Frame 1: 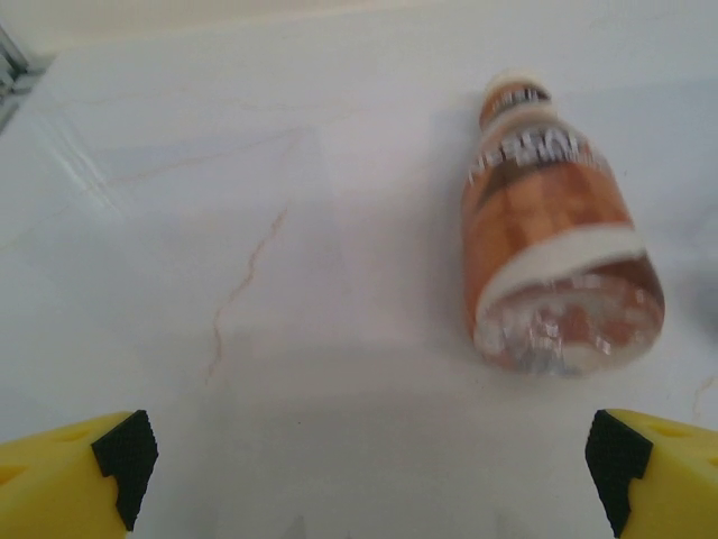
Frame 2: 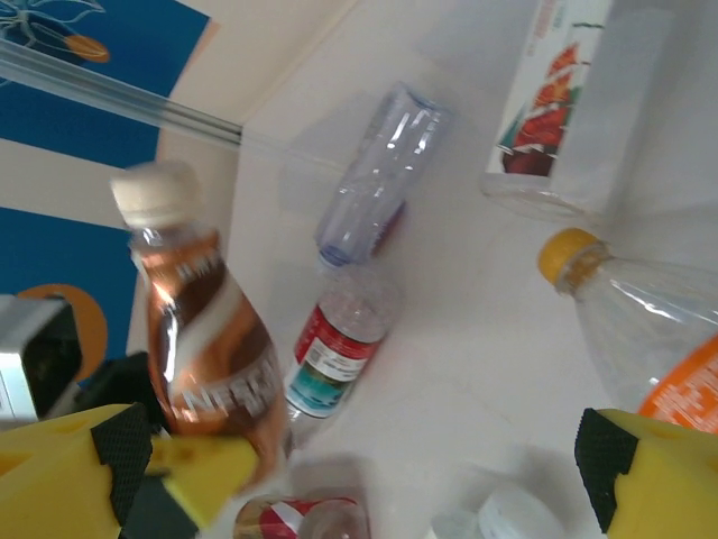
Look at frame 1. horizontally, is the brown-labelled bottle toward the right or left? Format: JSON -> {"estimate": "right"}
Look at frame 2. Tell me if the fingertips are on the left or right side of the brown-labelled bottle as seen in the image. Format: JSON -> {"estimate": "right"}
